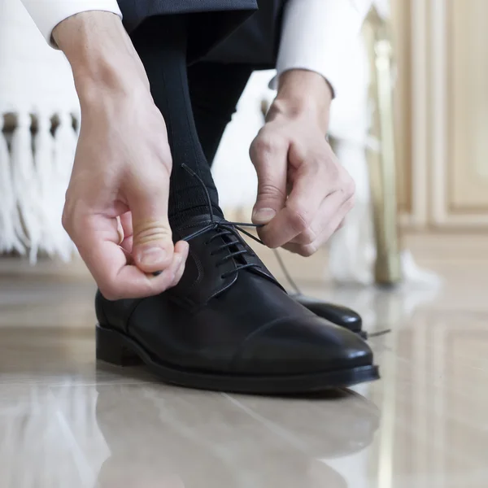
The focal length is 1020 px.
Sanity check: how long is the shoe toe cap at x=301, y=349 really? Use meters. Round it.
It's about 0.11 m long.
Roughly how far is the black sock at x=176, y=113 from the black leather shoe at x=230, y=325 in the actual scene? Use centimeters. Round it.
Roughly 21 cm in a straight line.
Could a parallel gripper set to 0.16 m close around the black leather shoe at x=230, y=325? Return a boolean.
True
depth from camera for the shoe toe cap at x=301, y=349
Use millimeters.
About 822 mm from the camera.
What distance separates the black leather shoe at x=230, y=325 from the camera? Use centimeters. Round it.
Roughly 86 cm from the viewpoint.
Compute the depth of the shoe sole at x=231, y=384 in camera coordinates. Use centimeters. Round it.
Depth: 84 cm.
